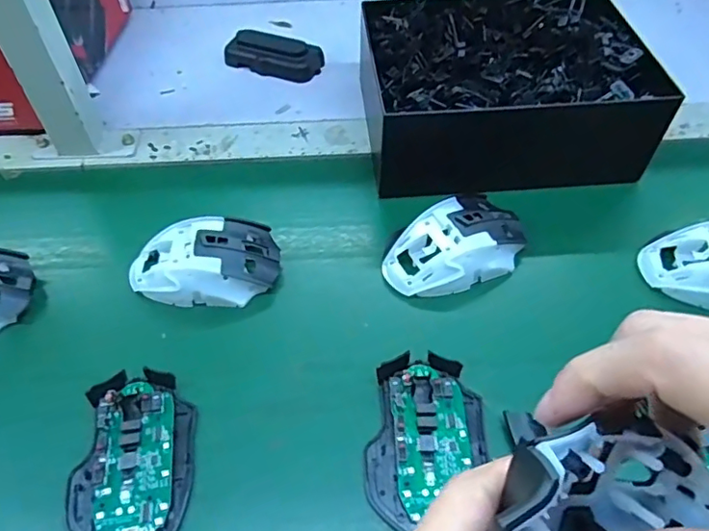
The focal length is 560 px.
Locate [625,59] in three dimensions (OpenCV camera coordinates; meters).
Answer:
(0.221, -0.169, 0.471)

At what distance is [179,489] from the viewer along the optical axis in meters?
0.332

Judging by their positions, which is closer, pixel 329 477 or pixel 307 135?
pixel 329 477

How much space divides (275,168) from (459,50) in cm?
19.9

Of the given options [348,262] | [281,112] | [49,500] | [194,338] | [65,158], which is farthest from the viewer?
[281,112]

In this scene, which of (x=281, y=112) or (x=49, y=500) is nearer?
(x=49, y=500)

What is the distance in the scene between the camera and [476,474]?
17.9cm

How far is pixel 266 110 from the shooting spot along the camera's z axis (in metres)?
0.568

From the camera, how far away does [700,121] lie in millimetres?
554

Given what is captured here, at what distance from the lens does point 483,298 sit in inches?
17.25

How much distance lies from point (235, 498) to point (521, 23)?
0.464 metres

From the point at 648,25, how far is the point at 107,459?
74.4 centimetres

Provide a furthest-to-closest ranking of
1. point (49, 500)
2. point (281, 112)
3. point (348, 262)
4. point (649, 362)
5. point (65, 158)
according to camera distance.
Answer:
point (281, 112), point (65, 158), point (348, 262), point (49, 500), point (649, 362)

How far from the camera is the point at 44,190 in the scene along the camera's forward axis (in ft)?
1.615

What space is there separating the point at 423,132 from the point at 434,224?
76 millimetres

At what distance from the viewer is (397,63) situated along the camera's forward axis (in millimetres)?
517

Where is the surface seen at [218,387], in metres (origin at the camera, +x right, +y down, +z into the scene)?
(-0.093, 0.083, 0.375)

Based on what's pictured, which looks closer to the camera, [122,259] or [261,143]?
[122,259]

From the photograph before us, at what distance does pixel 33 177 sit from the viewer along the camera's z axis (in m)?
0.502

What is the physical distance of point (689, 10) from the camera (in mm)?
698

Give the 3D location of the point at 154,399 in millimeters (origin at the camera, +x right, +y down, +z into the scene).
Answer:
(-132, 88, 359)

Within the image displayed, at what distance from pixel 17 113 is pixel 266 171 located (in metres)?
0.246

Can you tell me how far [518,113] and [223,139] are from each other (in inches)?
10.67
